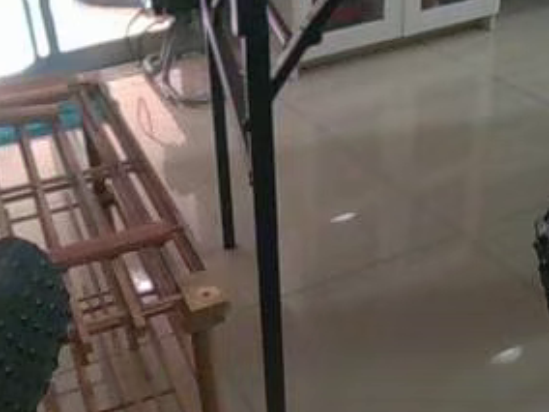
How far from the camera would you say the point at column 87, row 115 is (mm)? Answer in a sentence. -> The depth is 959 mm.
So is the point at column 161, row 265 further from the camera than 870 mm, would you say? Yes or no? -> no
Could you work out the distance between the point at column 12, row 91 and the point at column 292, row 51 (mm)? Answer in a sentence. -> They're about 373 mm apart.
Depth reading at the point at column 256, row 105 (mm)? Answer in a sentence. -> The point at column 256, row 105 sits about 714 mm away.
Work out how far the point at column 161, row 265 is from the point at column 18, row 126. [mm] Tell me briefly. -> About 335 mm.
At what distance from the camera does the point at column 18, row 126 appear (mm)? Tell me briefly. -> Depth: 910 mm.
